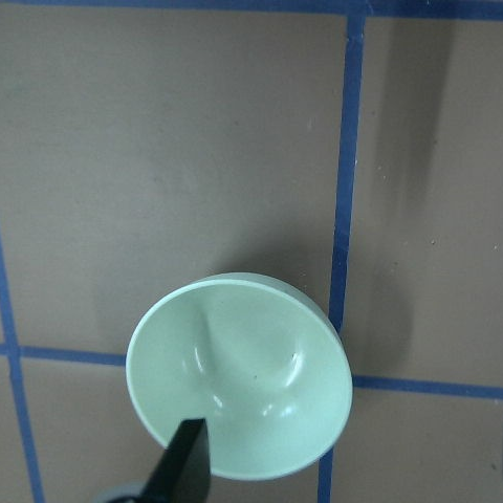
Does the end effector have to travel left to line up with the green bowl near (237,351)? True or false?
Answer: True
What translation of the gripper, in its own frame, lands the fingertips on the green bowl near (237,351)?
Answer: Left 6.8 cm / down 2.7 cm / forward 16.9 cm
